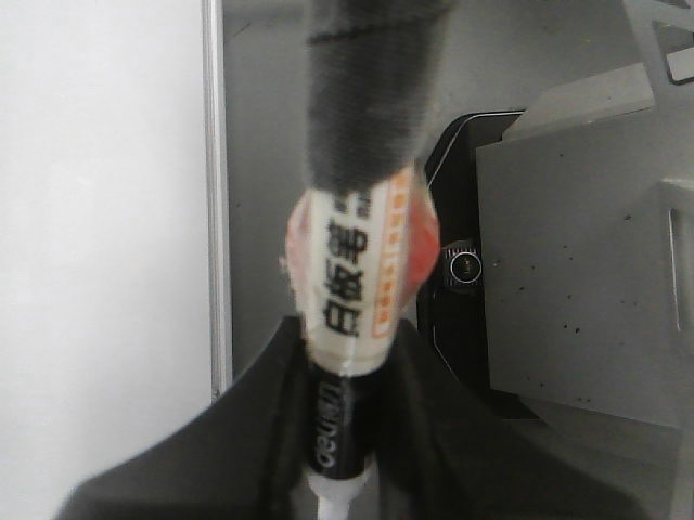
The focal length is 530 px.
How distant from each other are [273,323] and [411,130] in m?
1.003

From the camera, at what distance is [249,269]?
3.462 ft

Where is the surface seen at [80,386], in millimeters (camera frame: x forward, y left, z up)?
(286, 143, -80)

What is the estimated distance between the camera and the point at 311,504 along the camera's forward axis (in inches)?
4.48

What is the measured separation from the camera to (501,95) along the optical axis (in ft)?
3.488

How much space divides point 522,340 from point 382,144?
2.330 feet

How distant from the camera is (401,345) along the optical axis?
10.3 centimetres

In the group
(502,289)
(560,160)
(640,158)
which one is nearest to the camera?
(640,158)

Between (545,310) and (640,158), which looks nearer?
(640,158)

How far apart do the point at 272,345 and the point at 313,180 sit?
0.131ft

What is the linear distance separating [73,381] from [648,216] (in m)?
0.488

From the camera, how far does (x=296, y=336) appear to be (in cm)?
11.0

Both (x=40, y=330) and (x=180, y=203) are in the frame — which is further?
(x=180, y=203)

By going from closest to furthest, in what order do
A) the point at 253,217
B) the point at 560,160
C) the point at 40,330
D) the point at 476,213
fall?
the point at 40,330, the point at 560,160, the point at 476,213, the point at 253,217

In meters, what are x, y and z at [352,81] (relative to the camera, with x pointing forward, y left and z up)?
(0.073, -0.001, 0.021)

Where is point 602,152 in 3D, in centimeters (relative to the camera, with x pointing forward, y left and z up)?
(56.1, -26.6, 8.8)

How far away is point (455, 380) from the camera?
0.305 feet

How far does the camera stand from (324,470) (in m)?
0.112

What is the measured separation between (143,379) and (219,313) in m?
0.067

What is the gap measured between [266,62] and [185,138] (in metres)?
0.778

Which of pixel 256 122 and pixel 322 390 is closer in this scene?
pixel 322 390

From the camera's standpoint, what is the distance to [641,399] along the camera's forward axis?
517 mm

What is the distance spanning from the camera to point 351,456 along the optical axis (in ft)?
0.360
